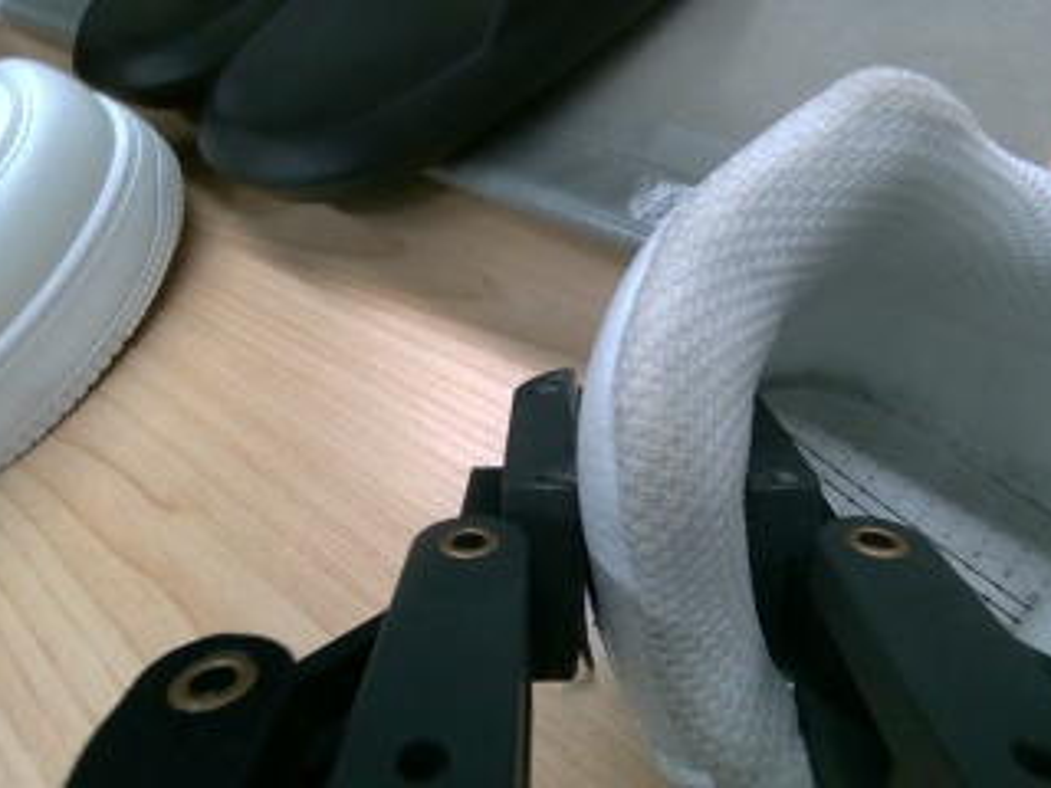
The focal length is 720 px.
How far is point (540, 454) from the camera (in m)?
0.084
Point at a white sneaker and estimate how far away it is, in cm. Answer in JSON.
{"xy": [31, 185], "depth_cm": 18.6}
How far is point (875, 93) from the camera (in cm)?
7.0
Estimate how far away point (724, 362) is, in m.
0.069
